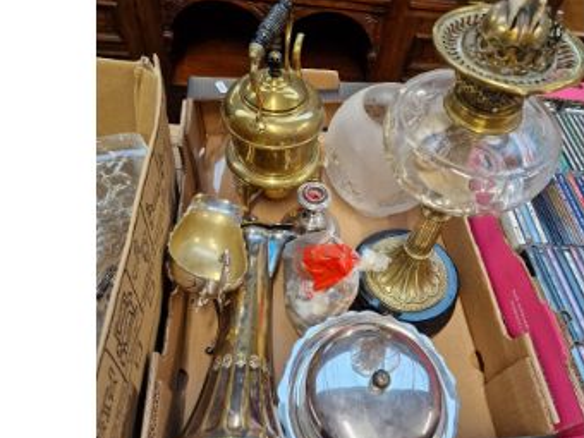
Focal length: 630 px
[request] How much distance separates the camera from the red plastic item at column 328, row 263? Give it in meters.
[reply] 0.723 meters
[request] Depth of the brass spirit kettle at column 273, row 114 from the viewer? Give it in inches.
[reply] 29.2 inches
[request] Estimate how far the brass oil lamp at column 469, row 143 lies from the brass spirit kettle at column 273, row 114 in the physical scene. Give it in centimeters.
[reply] 24.6 centimeters
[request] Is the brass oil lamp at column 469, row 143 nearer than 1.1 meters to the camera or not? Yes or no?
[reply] yes
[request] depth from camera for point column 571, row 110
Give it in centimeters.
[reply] 102.2 centimeters
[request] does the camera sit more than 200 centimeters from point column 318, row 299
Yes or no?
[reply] no
